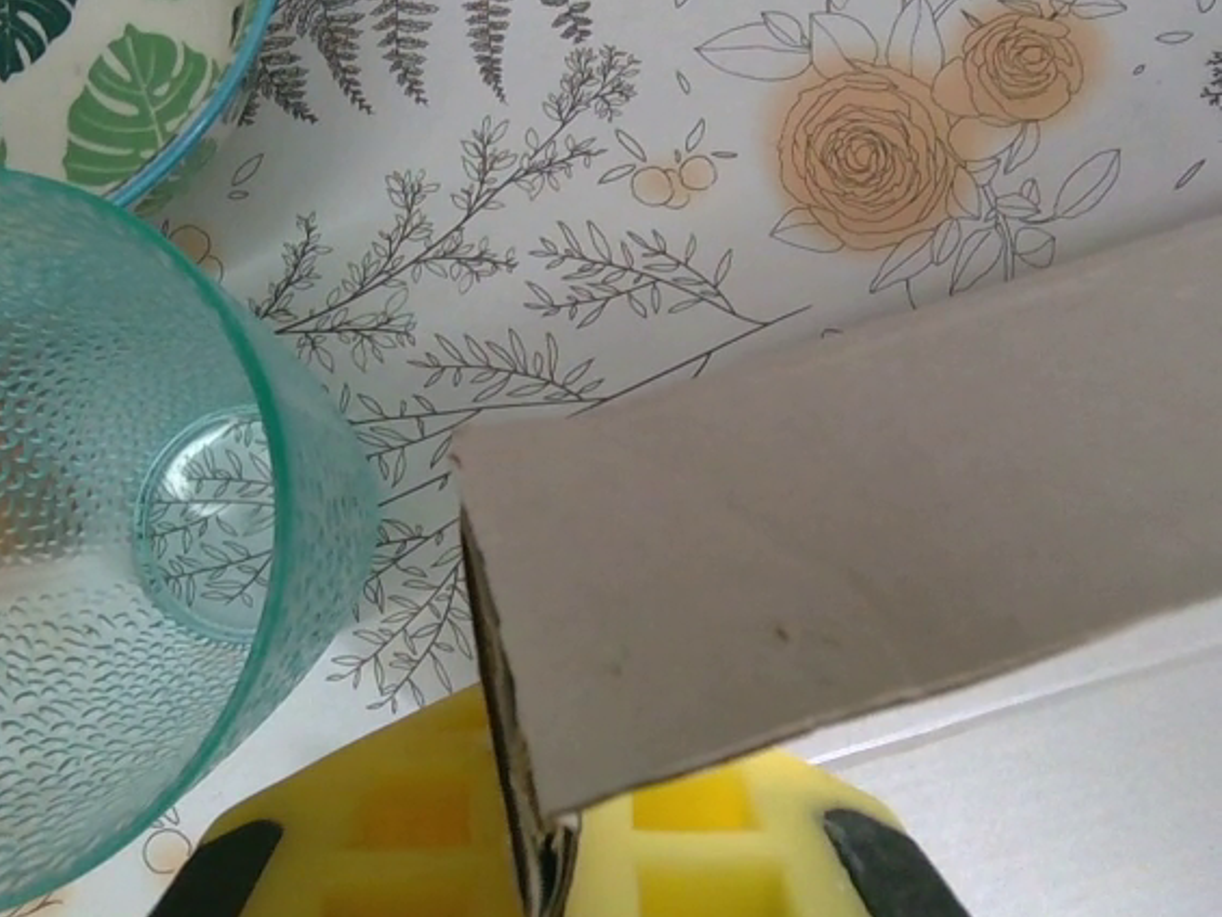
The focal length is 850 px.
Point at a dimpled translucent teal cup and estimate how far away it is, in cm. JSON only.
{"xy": [109, 502], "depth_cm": 17.2}
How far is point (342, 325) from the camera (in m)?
0.186
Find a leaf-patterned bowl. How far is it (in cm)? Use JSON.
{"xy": [50, 33], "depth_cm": 18.6}
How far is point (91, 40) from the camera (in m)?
0.186
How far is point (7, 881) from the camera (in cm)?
8.4
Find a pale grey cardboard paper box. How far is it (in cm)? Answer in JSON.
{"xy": [907, 507], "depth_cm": 14.2}
